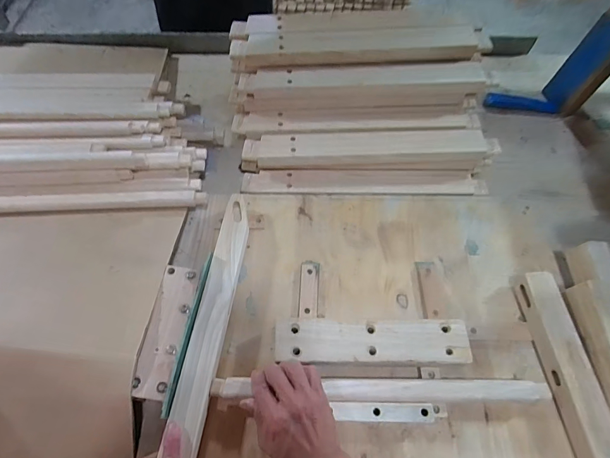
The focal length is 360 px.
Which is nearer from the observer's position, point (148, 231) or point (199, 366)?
point (199, 366)

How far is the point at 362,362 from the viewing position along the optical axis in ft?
1.554

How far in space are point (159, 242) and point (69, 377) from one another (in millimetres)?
212

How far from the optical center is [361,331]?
489 millimetres

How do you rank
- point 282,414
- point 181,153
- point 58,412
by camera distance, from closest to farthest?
1. point 282,414
2. point 58,412
3. point 181,153

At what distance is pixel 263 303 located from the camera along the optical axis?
546mm

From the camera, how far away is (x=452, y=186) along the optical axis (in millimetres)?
646

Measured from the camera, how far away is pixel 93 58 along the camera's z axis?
31.37 inches

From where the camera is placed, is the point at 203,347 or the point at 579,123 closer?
the point at 203,347

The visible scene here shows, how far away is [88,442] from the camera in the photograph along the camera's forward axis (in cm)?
45.8

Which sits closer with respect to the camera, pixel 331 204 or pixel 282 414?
pixel 282 414

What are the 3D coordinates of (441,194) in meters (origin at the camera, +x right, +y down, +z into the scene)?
(0.236, -0.060, 0.644)

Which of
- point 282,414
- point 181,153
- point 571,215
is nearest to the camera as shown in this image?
point 282,414

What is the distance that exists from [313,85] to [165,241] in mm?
346

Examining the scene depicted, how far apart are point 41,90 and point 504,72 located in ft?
3.273

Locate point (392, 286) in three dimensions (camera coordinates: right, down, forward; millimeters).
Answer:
(133, 89, 564)

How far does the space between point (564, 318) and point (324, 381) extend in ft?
1.088

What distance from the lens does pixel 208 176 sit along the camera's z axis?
689mm

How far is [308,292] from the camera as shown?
543 mm

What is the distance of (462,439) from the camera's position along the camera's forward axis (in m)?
0.474

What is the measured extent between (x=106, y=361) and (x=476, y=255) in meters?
0.565

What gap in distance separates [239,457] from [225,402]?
0.066 m

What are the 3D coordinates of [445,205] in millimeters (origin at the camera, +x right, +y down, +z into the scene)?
(241, -41, 638)
